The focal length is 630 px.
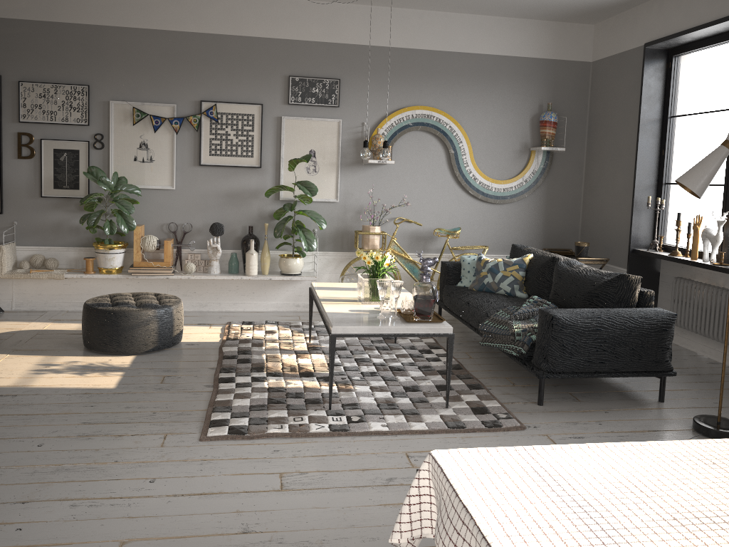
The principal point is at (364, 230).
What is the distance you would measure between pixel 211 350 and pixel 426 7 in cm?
377

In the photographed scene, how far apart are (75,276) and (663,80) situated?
217 inches

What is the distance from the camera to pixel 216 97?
234 inches

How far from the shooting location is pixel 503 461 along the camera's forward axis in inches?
51.5

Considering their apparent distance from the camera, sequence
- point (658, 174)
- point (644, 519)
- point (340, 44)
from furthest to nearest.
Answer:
1. point (340, 44)
2. point (658, 174)
3. point (644, 519)

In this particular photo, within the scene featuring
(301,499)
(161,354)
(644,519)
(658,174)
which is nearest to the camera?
(644,519)

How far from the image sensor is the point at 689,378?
4.53m

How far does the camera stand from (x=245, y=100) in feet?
19.6

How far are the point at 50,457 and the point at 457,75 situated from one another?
4.89 meters

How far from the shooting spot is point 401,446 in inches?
125

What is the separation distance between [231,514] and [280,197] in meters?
3.87

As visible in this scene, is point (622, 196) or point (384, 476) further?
point (622, 196)

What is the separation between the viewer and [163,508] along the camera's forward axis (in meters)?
2.54

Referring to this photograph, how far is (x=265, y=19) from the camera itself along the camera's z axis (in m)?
5.94

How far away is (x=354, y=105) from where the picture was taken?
6.16 m

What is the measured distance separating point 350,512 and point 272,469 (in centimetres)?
50

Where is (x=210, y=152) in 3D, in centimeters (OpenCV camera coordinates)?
(-146, -74, 595)

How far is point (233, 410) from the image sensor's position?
3.54 metres

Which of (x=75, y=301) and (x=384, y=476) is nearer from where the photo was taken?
(x=384, y=476)

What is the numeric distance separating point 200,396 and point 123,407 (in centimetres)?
44

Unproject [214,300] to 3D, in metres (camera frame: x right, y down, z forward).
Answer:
(-1.45, 0.68, 6.10)

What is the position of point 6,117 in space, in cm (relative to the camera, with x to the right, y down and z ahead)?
(-322, -101, 565)

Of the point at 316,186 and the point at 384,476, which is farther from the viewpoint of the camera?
the point at 316,186
